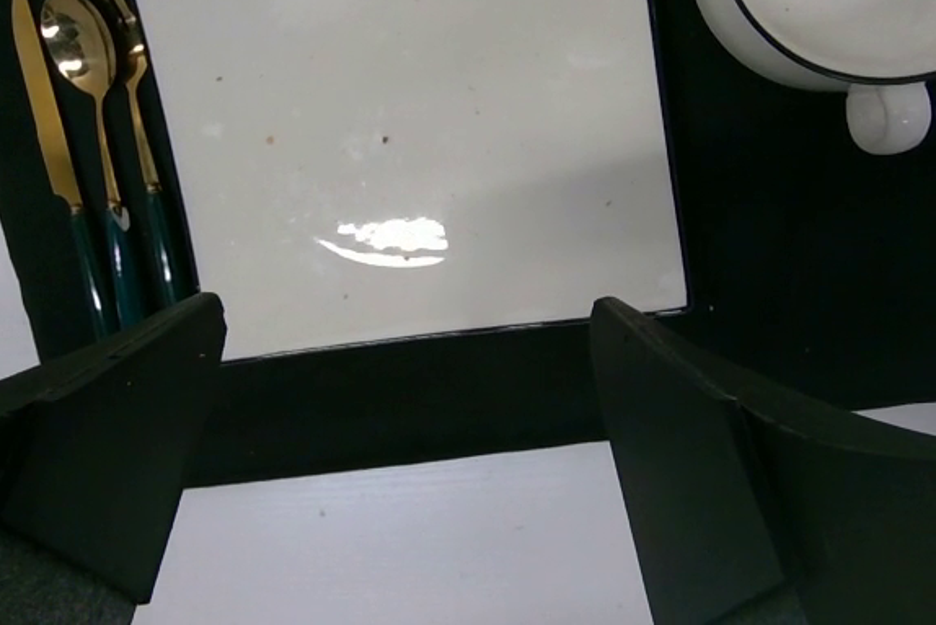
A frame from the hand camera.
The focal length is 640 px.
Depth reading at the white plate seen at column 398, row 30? 26.6 centimetres
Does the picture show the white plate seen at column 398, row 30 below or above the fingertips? above
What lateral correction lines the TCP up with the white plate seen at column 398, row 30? 0.8 centimetres to the left
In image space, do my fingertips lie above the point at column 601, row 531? yes
